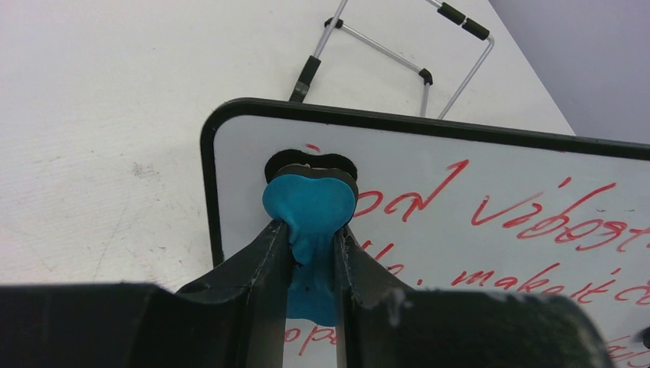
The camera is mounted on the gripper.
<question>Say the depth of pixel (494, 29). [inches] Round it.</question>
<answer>~22 inches</answer>
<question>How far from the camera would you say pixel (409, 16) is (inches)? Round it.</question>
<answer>~19 inches</answer>
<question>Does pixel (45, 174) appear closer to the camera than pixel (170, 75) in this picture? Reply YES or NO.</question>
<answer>YES</answer>
